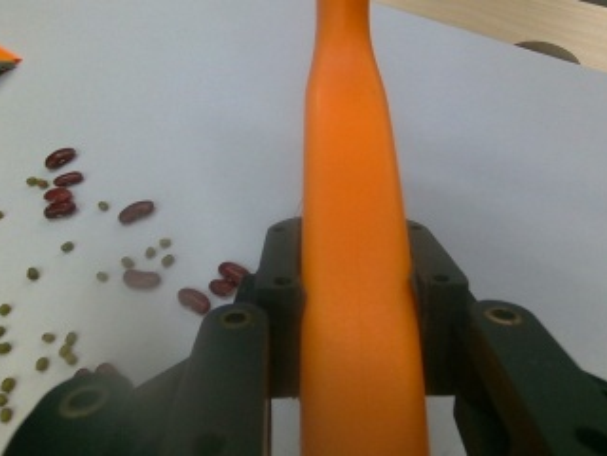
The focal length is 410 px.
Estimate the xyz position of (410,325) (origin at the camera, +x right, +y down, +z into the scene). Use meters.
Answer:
(0.020, 0.018, 0.077)

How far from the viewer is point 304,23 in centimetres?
27.3

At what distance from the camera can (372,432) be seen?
6.8 centimetres

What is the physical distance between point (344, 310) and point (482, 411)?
2.8 cm

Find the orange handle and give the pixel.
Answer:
(355, 238)

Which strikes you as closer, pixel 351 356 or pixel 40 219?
pixel 351 356

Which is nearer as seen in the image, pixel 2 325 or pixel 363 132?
pixel 363 132

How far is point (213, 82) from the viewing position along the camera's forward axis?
0.25 metres

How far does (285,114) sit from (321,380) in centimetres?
18.3

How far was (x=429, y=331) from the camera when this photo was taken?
0.253 ft

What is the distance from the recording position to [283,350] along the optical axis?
0.259 feet

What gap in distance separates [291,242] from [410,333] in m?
0.03

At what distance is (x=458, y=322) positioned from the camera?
0.247ft

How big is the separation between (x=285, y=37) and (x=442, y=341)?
242mm

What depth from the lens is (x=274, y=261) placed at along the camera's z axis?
0.09 m

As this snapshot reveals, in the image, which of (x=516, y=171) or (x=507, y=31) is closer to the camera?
(x=516, y=171)

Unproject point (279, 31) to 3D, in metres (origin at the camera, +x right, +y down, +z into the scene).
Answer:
(-0.015, -0.129, 0.271)

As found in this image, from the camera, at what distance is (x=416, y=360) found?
7.5 centimetres
